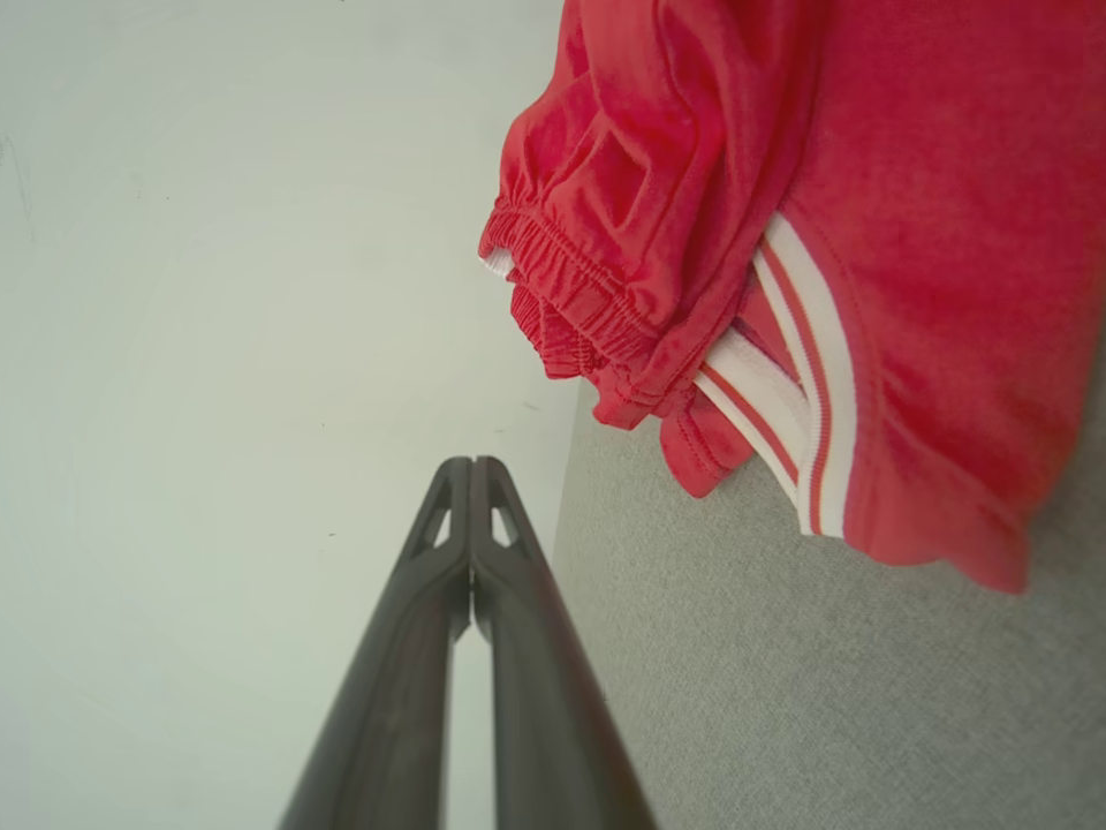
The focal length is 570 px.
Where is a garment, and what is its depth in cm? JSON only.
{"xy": [889, 372], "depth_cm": 12.3}
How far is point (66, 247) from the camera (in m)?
0.536
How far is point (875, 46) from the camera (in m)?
0.118
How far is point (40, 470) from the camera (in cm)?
64.4
